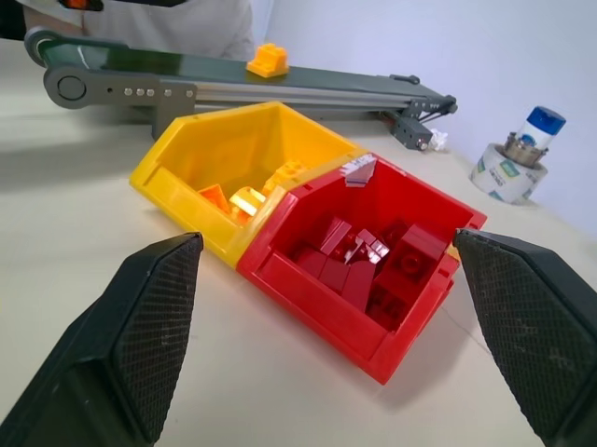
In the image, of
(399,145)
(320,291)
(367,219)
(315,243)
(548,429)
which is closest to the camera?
(548,429)

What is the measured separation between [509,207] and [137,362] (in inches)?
23.82

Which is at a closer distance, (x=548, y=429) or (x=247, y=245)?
(x=548, y=429)

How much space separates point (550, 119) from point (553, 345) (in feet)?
1.852

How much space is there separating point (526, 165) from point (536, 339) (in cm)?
56.7

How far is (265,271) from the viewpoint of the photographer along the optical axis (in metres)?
0.239

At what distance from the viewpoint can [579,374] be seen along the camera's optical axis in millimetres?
60

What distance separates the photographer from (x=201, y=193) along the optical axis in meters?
0.288

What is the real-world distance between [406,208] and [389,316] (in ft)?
0.355

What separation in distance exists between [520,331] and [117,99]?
1.208 ft

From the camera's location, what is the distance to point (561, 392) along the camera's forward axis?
0.063 m

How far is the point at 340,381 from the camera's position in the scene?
0.229m

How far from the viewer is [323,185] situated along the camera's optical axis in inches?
10.48

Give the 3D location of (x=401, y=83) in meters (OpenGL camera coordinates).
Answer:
(0.212, 0.273, -0.722)

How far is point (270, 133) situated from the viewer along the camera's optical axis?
0.371 m

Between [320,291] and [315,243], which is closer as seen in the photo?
[320,291]

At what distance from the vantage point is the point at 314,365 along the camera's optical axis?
0.763 ft

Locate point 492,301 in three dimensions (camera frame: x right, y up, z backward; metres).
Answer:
(0.046, -0.018, -0.084)

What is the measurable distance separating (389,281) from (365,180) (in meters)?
0.099

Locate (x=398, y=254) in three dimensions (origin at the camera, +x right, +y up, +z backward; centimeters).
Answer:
(7.8, -2.4, -27.2)

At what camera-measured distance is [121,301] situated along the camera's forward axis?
0.214 ft

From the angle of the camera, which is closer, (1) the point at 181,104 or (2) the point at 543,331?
(2) the point at 543,331

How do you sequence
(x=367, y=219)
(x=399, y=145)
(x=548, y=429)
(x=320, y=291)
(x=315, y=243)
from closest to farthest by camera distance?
(x=548, y=429) < (x=320, y=291) < (x=315, y=243) < (x=367, y=219) < (x=399, y=145)
